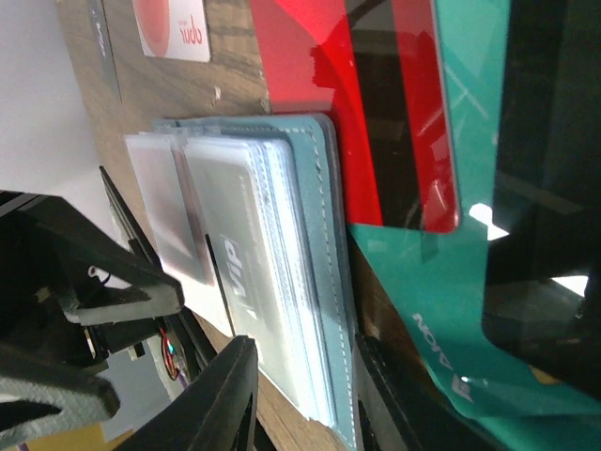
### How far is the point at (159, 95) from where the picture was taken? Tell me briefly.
The point at (159, 95) sits about 18.9 cm away.

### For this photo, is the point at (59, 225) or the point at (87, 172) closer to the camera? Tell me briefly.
The point at (59, 225) is closer to the camera.

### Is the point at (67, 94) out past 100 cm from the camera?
No

